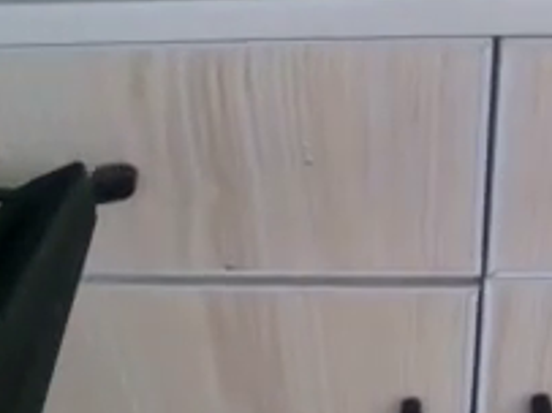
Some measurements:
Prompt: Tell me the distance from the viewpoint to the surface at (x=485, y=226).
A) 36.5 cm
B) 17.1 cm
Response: A

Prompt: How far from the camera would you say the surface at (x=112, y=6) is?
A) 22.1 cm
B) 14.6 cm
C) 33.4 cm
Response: C

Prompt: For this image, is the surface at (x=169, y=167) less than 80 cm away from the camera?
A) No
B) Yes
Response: B

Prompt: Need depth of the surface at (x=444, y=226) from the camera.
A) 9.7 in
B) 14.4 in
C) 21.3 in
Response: B

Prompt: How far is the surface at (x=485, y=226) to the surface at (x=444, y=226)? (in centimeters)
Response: 1.7 cm

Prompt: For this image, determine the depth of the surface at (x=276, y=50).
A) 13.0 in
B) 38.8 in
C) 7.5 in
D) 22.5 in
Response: A

